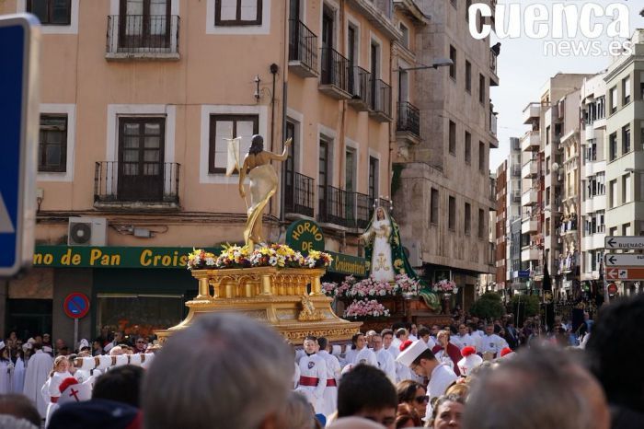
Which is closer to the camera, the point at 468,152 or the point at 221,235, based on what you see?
the point at 221,235

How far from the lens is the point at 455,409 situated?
6.54m

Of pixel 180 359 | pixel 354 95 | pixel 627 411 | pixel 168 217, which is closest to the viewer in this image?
pixel 180 359

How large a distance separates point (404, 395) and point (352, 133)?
2430 cm

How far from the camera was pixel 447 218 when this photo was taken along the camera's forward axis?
40750mm

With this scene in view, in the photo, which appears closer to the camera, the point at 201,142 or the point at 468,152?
the point at 201,142

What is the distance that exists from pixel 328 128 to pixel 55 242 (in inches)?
299

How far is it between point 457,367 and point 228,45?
12.9m

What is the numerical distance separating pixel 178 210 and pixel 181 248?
95 cm

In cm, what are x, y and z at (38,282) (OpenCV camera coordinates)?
(-621, 148, 2642)

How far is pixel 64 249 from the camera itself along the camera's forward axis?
25.7 metres

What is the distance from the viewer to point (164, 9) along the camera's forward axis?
87.0 feet

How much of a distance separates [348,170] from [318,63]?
3954 millimetres

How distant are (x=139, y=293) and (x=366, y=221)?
7.96 m

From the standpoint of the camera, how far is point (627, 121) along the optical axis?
56.8m

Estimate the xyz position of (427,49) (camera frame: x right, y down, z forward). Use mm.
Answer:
(3467, -5435, 39750)

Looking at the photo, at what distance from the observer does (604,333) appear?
3.71m

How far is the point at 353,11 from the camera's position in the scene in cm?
3197

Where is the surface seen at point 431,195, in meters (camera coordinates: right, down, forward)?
(3.56, -0.61, 39.16)

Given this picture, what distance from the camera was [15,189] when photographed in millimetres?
3604

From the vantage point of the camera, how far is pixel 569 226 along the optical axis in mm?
76938

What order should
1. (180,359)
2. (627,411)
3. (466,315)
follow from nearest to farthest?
(180,359), (627,411), (466,315)

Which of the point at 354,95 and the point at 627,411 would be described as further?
the point at 354,95
